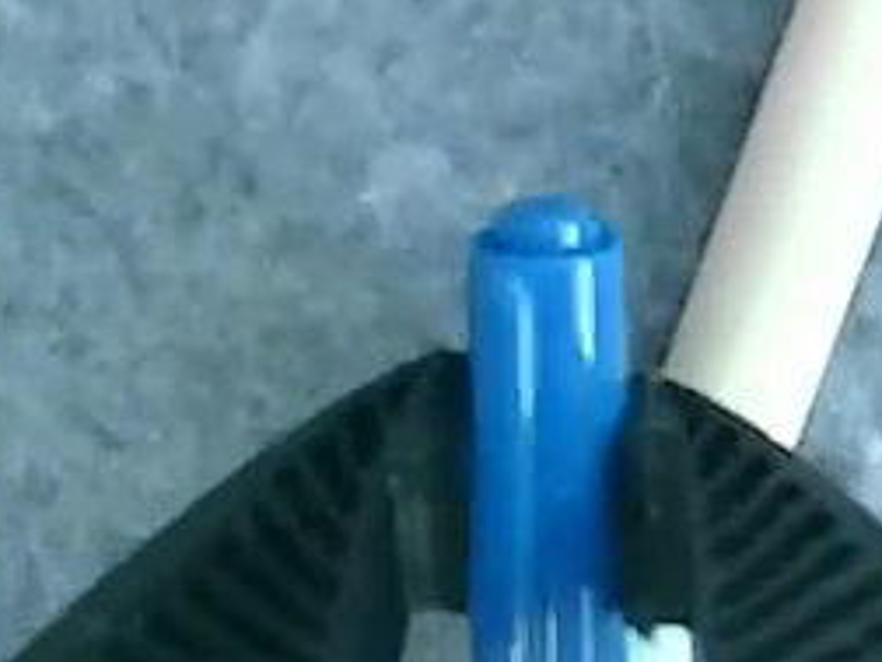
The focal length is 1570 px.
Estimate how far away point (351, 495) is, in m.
0.109
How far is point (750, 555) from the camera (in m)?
0.102
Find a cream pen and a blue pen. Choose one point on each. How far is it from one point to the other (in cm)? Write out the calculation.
Cream pen: at (848, 92), depth ≈ 12.5 cm
Blue pen: at (544, 320), depth ≈ 11.4 cm
Difference in the image plane ≈ 2.9 cm
Depth difference = 12.5 - 11.4 = 1.1 cm
Straight-line distance = √(difference in the image plane² + depth difference²) = √(2.9² + 1.1²) = 3.1 cm
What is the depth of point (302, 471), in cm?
11.0
